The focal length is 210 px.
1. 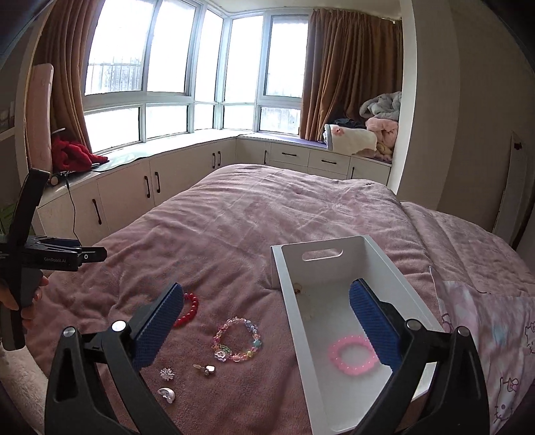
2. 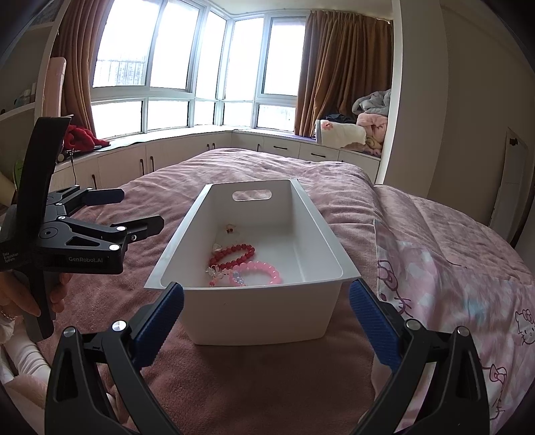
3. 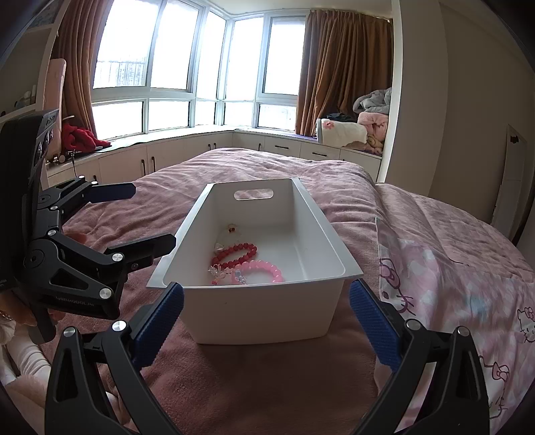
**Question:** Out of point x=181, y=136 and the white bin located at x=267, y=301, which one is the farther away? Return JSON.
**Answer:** {"value": "point x=181, y=136"}

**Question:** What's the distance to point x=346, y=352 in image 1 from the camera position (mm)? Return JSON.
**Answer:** {"value_mm": 250}

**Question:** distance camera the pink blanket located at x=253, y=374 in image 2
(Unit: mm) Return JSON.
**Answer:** {"value_mm": 164}

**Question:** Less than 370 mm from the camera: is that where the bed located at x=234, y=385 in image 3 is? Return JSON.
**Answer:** {"value": true}

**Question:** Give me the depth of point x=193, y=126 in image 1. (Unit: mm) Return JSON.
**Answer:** {"value_mm": 2035}

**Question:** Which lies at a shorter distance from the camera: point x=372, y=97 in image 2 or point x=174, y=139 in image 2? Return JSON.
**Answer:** {"value": "point x=174, y=139 in image 2"}

